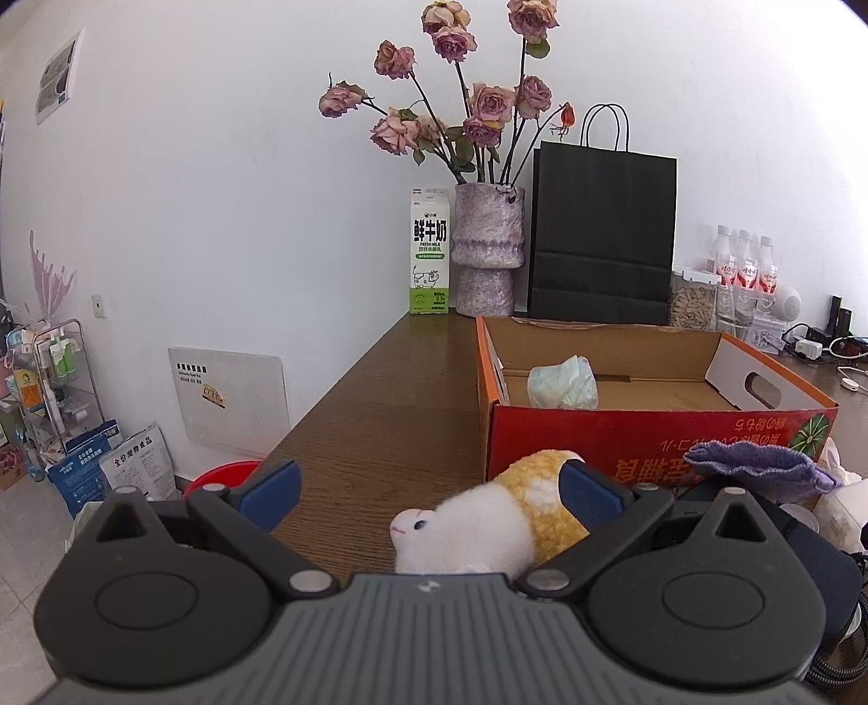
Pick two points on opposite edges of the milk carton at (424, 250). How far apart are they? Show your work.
True span ≈ 7.0 cm
Edges: (411, 250), (449, 251)
Span in the image = √((449 - 411)² + (251 - 250)²) = 38 px
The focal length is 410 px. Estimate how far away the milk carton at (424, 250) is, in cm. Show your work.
Depth = focal length × true span / span in the image = 410 × 7.0 / 38 = 75.5 cm
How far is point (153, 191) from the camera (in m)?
0.885
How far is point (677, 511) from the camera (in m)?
0.083
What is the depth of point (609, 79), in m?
0.613
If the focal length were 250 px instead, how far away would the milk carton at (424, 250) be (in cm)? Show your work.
Depth = focal length × true span / span in the image = 250 × 7.0 / 38 = 46.1 cm
